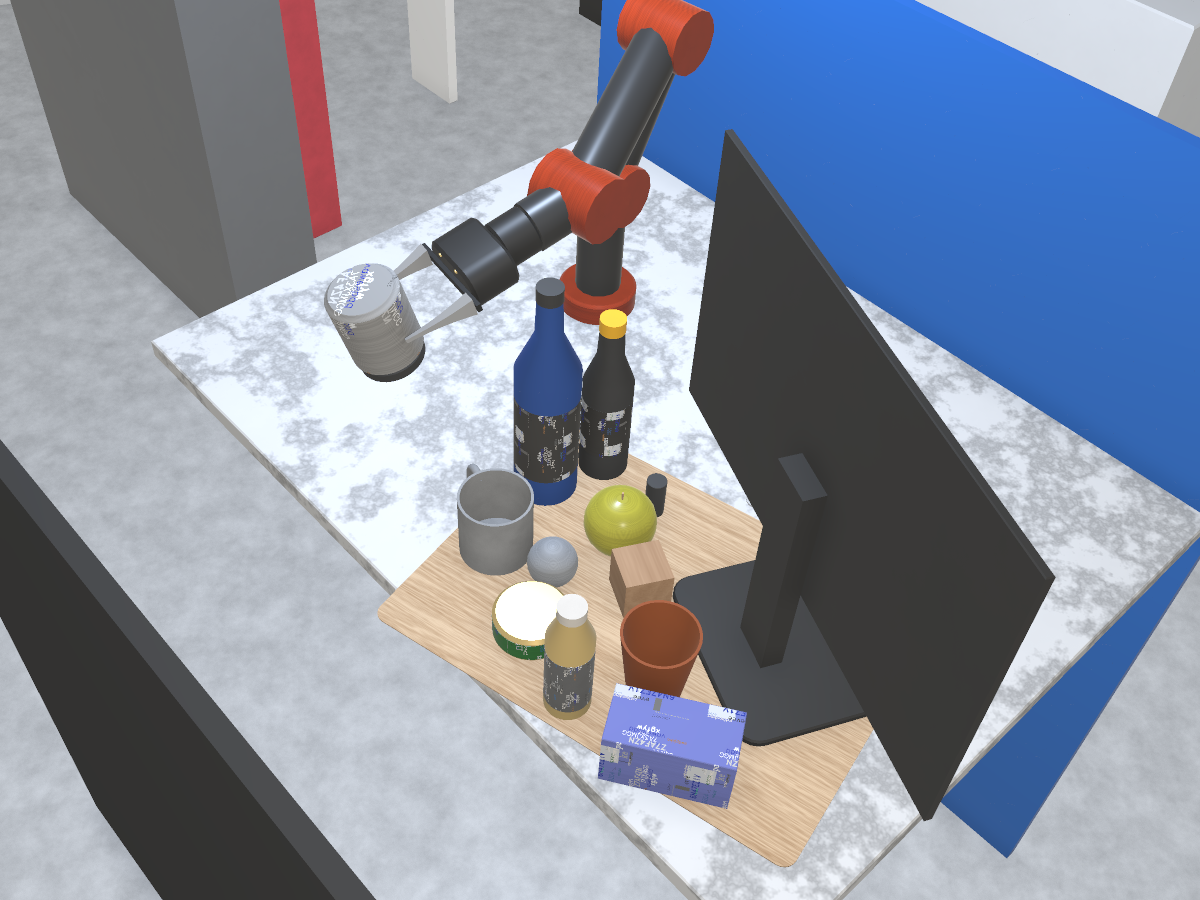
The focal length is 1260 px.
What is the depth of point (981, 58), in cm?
145.3
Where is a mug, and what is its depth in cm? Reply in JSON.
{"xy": [495, 506], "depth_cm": 144.7}
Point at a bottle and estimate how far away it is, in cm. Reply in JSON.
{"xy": [569, 659], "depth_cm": 120.7}
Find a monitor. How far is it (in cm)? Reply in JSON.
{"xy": [843, 512], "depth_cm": 111.9}
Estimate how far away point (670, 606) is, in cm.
127.3
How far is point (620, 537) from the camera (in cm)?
138.5
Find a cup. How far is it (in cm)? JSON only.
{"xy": [659, 645], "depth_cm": 131.2}
